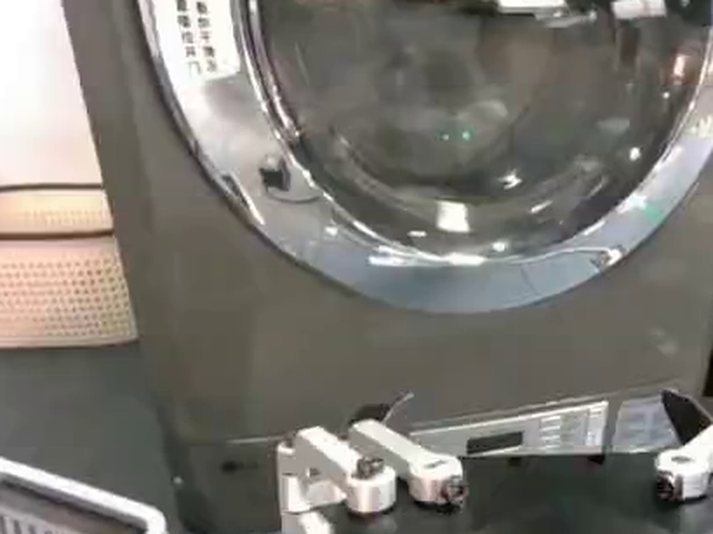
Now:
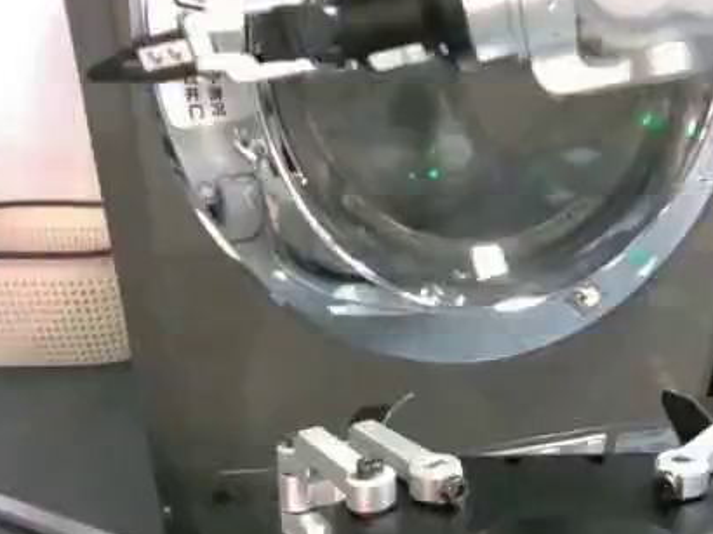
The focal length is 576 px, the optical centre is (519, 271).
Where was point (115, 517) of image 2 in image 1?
[128, 489]
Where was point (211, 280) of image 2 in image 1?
[212, 252]
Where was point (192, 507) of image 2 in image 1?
[201, 476]
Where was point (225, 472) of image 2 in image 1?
[232, 441]
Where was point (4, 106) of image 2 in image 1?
[3, 90]
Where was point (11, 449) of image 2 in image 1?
[25, 426]
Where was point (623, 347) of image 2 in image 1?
[624, 315]
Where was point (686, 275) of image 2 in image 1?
[686, 243]
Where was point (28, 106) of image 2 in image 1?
[27, 89]
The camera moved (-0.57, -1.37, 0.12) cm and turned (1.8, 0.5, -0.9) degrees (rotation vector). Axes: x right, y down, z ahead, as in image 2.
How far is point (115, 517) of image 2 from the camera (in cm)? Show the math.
Match in image 1: (128, 489)
Lens distortion: small
Without the rotation = (128, 489) rotated by (-1.8, -0.5, 0.9) degrees = (112, 505)
Parallax in y = 505 - 517 = -12 px
Pixels from centre = 505 - 271 = 234 px
Depth = (focal length × move down - pixels from centre × move ahead) / parallax = (576 × (-1.37) - 234 × 0.12) / (-12) = (-789.12 - 28.08) / (-12) = -817.2 / (-12) = 68.1 cm
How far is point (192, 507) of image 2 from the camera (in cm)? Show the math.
Match in image 1: (201, 476)
Lens distortion: small
Without the rotation = (201, 476) rotated by (-1.8, -0.5, 0.9) degrees = (187, 493)
Parallax in y = 493 - 507 = -14 px
Pixels from centre = 493 - 271 = 222 px
Depth = (focal length × move down - pixels from centre × move ahead) / parallax = (576 × (-1.37) - 222 × 0.12) / (-14) = (-789.12 - 26.64) / (-14) = -815.76 / (-14) = 58.3 cm
